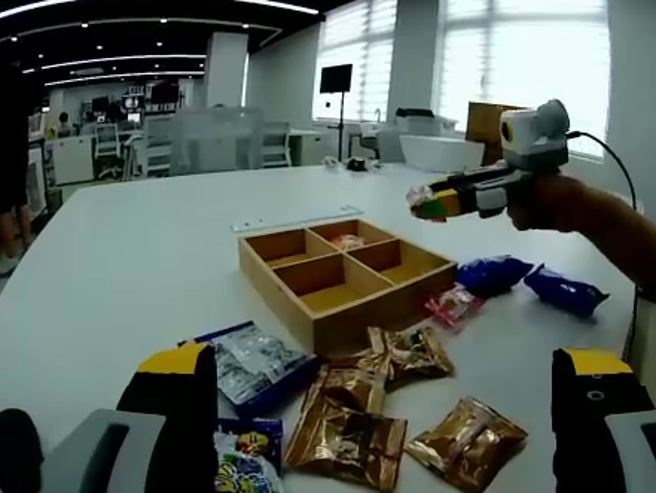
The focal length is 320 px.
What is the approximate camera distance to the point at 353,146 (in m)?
3.593

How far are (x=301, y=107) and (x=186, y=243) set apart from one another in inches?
193.83

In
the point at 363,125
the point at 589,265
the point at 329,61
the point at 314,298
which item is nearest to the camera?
the point at 314,298

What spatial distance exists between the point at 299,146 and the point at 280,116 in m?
2.515

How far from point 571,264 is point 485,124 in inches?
56.75

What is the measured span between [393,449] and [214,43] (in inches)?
242.77

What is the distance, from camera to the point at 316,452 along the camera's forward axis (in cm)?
17.3

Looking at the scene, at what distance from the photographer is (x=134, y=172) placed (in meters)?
2.566

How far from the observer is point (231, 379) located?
0.735 feet

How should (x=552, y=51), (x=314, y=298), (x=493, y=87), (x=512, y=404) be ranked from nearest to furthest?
(x=512, y=404), (x=314, y=298), (x=552, y=51), (x=493, y=87)

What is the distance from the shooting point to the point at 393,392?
0.786ft

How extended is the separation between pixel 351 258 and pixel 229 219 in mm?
349

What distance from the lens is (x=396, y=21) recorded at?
2.878 m

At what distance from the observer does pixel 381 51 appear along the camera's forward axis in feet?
10.646

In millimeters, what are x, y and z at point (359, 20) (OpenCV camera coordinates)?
(316, -3062, 3448)

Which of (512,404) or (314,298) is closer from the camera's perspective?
(512,404)

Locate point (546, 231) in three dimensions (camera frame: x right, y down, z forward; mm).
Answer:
(513, -22, 609)

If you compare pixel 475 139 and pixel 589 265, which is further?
pixel 475 139

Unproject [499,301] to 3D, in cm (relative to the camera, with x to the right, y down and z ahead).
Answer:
(21.9, 7.8, 36.1)

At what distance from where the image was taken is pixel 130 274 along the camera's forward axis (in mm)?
387

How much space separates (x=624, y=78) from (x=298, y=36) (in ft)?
16.529

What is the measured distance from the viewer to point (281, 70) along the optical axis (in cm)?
525.8

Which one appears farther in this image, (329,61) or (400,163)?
(329,61)
